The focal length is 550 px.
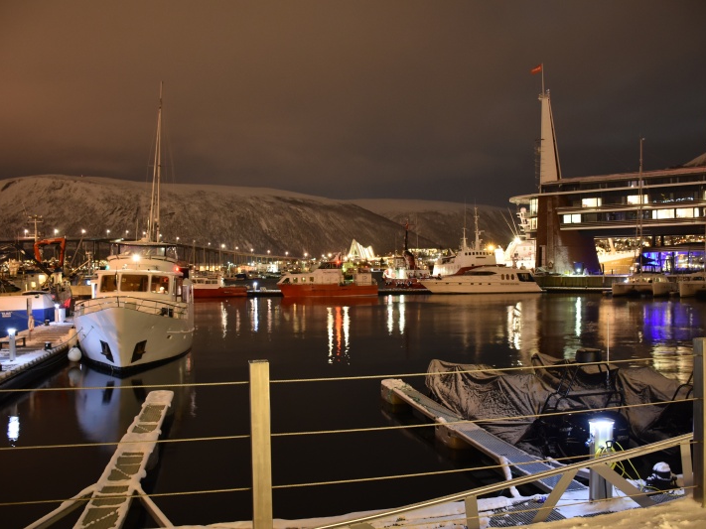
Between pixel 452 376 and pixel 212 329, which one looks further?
pixel 212 329

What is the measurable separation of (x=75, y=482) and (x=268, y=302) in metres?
49.1

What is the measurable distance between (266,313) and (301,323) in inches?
353

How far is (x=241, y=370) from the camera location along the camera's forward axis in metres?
20.3

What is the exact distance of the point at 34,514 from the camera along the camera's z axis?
8070mm

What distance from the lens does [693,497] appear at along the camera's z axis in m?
4.24

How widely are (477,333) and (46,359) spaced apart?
19.9m

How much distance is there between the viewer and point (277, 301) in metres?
59.8

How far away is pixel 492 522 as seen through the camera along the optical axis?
5684 millimetres

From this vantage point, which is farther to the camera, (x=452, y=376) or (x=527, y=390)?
(x=452, y=376)

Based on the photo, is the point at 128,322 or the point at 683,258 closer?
the point at 128,322

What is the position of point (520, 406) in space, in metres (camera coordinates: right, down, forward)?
(3.20, 2.71, 10.52)

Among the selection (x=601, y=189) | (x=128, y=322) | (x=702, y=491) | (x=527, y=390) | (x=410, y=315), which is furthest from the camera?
(x=601, y=189)

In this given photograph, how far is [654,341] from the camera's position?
25.3m

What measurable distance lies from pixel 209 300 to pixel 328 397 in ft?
164

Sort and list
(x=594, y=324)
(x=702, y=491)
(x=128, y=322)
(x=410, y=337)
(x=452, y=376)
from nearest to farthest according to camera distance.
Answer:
1. (x=702, y=491)
2. (x=452, y=376)
3. (x=128, y=322)
4. (x=410, y=337)
5. (x=594, y=324)

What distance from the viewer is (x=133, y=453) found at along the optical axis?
30.0ft

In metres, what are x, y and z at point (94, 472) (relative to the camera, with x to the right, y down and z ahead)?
(-4.54, 3.67, 9.81)

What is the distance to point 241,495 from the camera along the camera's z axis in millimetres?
8907

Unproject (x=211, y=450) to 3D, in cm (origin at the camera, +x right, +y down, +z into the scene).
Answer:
(-279, 365, 1094)

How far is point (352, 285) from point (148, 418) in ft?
172

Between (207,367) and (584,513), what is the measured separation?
1715 cm

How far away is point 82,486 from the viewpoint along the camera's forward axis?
29.9ft
